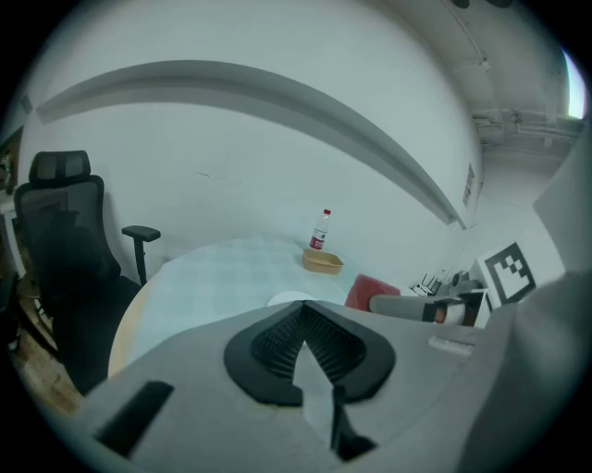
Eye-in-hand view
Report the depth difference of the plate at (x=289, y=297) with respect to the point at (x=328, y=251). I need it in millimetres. approximately -491 mm
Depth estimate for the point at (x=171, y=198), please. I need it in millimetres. approximately 577 mm
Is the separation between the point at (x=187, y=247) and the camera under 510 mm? no
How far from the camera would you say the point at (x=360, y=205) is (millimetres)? approximately 907 mm
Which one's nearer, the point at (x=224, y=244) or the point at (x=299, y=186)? the point at (x=224, y=244)
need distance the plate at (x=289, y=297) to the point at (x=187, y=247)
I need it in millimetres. approximately 700 mm
